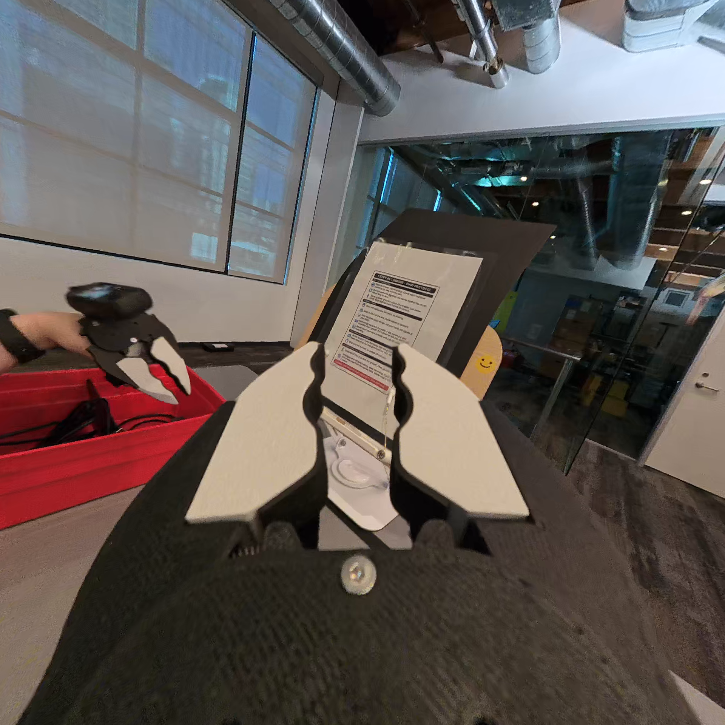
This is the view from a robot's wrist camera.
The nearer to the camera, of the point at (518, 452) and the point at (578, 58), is the point at (518, 452).
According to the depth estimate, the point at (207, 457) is 7.5 cm from the camera.
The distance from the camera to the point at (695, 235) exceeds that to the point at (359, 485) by 270.5 cm.
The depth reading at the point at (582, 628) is 4.5 cm.
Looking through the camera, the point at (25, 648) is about 25.5 cm away.
